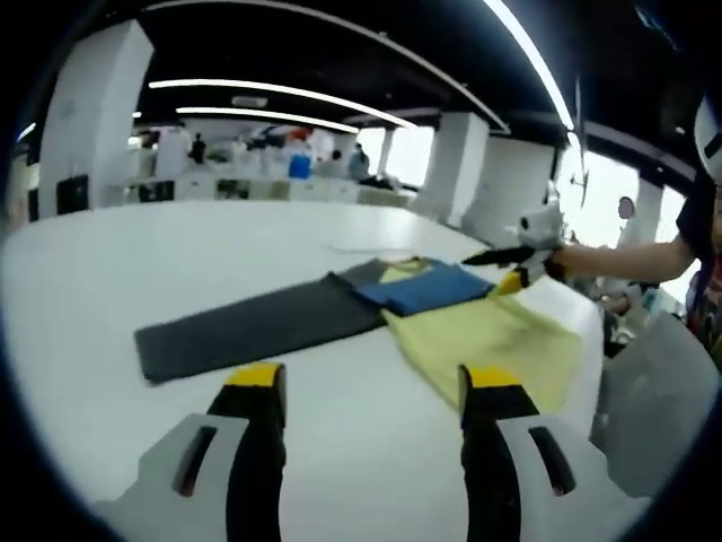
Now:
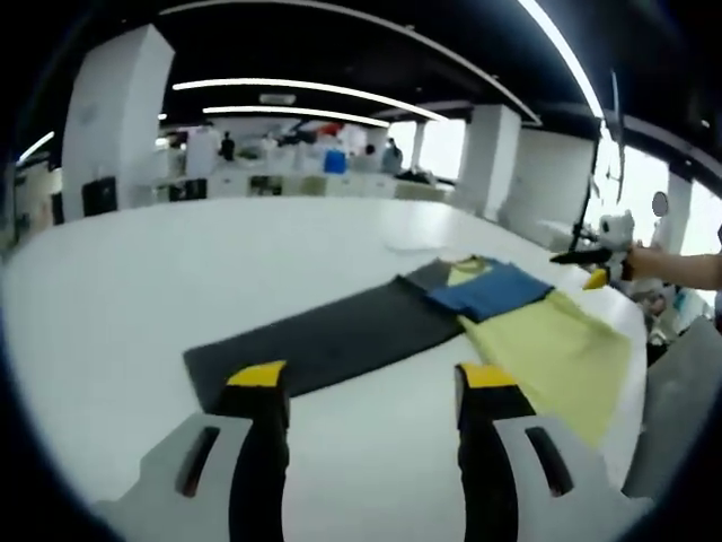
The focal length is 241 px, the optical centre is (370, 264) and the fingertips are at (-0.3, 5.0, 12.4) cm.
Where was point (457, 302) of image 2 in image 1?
[385, 297]
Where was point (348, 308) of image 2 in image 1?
[278, 300]
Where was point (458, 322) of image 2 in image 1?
[381, 315]
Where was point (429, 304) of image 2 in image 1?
[357, 298]
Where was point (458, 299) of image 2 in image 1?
[387, 295]
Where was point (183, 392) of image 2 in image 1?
[131, 374]
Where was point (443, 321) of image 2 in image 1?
[368, 314]
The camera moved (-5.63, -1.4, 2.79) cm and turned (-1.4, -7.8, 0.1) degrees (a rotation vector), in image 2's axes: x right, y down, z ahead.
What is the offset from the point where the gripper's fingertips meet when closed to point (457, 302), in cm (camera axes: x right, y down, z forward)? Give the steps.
In image 1: (385, 297)
Lens distortion: too large to triangulate
Depth by eye ≈ 33.6 cm
Right of the camera ≈ 12.9 cm
Down from the camera ≈ 5.5 cm
Offset = (right, down, depth) - fingertips = (12.9, 5.5, 33.6) - (-0.3, 5.0, 12.4) = (13.2, 0.5, 21.2) cm
If I closed now, would that point be between the fingertips? no
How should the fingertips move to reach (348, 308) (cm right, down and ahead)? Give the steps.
In image 1: (278, 300)
Lens distortion: too large to triangulate
Depth by eye ≈ 30.3 cm
Right of the camera = (x - centre x) × depth / focal length = (348 - 370) × 30.3 / 241 = -2.8 cm
Down from the camera = (y - centre y) × depth / focal length = (308 - 264) × 30.3 / 241 = 5.5 cm
Offset = (right, down, depth) - fingertips = (-2.8, 5.5, 30.3) - (-0.3, 5.0, 12.4) = (-2.5, 0.5, 17.9) cm
If I closed now, would that point be between the fingertips? no
